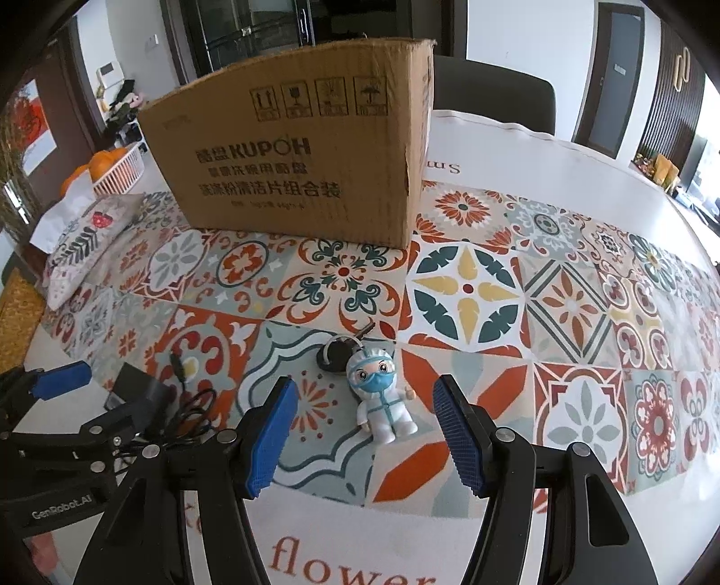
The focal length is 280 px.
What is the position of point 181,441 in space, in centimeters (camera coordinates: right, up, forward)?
(-10.7, -7.7, 12.2)

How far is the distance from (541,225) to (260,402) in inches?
11.21

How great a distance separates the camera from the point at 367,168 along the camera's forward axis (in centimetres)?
15.3

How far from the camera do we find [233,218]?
0.737 feet

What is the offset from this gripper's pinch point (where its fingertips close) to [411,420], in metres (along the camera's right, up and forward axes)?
(0.023, -0.020, 0.004)

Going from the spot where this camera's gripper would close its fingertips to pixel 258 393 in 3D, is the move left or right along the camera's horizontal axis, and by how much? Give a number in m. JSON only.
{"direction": "left", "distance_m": 0.066}

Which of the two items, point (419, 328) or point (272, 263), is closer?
point (419, 328)

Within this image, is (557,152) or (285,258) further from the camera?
(557,152)

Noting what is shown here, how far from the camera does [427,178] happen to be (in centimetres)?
27.2

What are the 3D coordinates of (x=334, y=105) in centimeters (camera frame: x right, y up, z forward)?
(-1.6, 11.0, 12.0)

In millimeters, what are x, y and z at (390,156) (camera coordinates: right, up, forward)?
(15, 88, 141)

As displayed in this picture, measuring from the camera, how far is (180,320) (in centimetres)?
19.2

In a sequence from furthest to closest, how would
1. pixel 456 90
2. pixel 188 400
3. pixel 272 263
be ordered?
pixel 456 90
pixel 272 263
pixel 188 400

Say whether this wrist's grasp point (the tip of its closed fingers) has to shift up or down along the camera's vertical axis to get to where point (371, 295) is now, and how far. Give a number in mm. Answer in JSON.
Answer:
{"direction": "up", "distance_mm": 46}

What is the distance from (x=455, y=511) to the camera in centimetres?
11.2

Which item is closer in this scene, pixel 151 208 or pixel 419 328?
pixel 419 328

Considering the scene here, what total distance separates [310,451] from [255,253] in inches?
6.59

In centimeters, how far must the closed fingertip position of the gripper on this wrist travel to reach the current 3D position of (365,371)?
0.8

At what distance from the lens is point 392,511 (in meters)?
0.116

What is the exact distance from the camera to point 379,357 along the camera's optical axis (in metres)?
0.138

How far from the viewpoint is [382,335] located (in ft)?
0.569

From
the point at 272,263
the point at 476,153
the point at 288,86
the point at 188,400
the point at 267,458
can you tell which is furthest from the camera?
the point at 476,153

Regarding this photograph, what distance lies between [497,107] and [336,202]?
62.2 cm

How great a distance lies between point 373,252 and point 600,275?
0.712 ft

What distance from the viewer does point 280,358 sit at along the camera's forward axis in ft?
0.555

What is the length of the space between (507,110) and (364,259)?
631 millimetres

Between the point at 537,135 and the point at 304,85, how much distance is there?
49.7 centimetres
